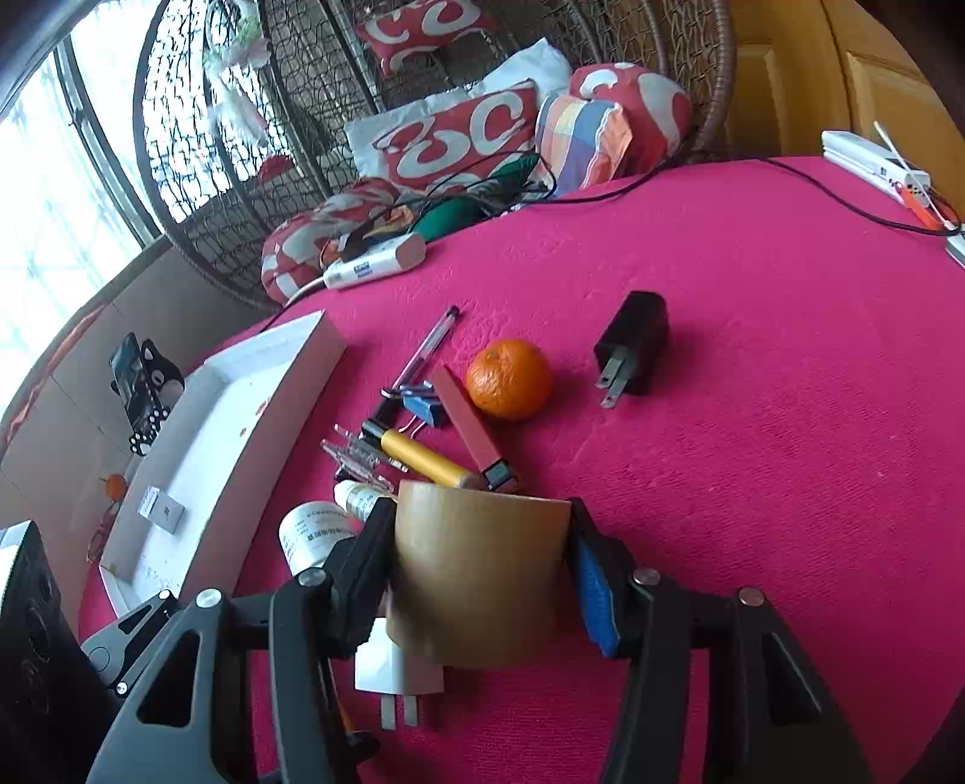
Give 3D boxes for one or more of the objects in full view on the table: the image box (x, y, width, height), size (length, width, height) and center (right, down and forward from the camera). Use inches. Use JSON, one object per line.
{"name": "black power adapter", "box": [594, 291, 75, 118], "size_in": [2.1, 0.8, 1.1], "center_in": [2.7, -0.7, 6.1]}
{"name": "orange fruit", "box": [465, 340, 88, 82], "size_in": [1.5, 1.1, 1.1], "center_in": [0.6, 0.0, 6.7]}

